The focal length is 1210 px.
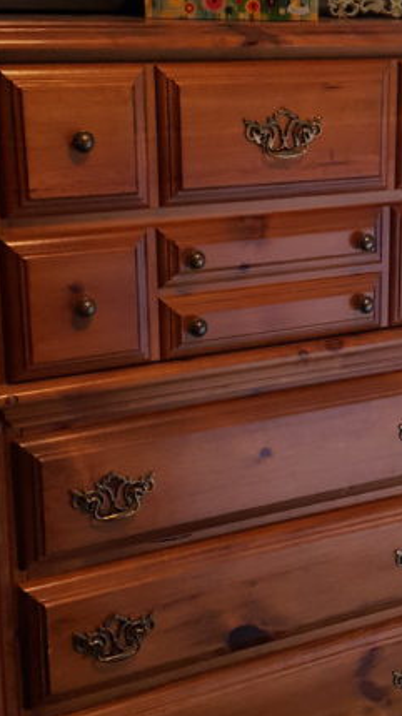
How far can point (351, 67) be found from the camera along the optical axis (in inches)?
66.4

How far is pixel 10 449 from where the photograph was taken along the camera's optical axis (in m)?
1.59

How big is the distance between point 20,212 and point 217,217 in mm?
275

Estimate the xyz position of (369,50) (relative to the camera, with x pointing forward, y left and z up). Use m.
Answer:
(1.69, -0.24, 0.43)

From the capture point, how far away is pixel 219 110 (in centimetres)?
159

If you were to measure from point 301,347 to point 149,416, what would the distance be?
0.81ft

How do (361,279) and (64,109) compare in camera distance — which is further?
(361,279)

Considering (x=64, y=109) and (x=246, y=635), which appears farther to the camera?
(x=246, y=635)

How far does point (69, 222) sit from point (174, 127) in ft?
0.61

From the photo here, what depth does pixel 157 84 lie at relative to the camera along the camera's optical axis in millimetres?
1554

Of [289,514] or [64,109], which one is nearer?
[64,109]

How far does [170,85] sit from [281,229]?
0.85ft

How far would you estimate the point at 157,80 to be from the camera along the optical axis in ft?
5.10

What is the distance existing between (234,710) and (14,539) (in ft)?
1.51

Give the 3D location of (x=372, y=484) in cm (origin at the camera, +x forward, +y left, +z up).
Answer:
(187, -27, -20)

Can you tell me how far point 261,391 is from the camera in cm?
174

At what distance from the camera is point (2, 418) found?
157 cm

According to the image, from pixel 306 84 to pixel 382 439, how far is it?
558 mm

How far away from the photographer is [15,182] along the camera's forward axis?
58.7 inches

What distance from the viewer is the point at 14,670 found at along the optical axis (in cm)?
167

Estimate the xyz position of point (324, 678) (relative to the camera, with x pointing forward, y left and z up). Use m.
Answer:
(1.89, -0.19, -0.50)
